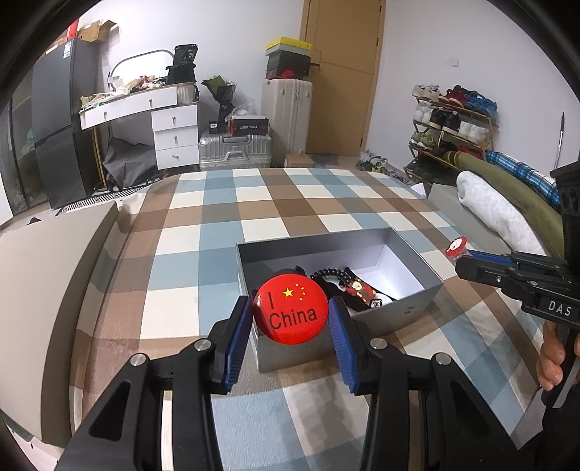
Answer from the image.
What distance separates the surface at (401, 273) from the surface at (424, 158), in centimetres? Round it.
It comes to 174 centimetres.

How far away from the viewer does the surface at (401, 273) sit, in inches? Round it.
Approximately 10 inches.

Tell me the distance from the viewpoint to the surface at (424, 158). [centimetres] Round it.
148 centimetres.

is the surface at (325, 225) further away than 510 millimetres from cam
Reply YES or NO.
NO

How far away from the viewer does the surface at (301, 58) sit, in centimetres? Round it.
125 centimetres or so.

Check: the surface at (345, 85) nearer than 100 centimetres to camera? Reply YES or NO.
NO

